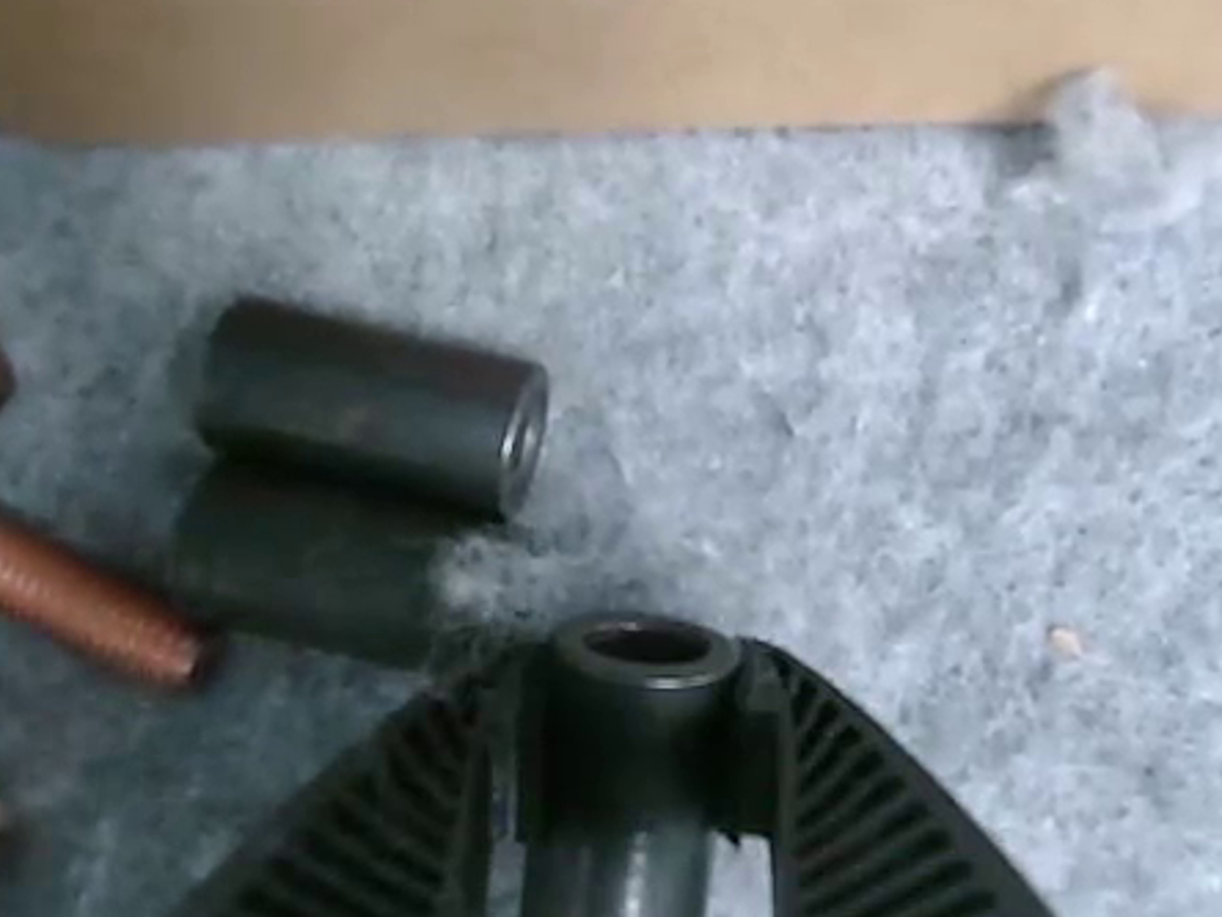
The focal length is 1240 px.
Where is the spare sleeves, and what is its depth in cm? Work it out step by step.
Position in the image: (372, 406)
Edge pixels: (206, 366), (539, 449)
Apparent size = sqrt((539 - 206)**2 + (449 - 366)**2) = 343 px
Real size ~ 3.5 cm
Distance = focal length * real size / apparent size = 1240 * 3.5 / 343 = 12.7 cm
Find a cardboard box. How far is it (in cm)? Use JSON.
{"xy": [617, 6], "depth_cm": 12.1}
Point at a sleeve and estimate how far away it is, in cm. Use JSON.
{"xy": [623, 844], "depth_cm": 11.1}
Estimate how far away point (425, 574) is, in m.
0.12
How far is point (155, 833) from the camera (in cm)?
13.1
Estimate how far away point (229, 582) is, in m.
0.12
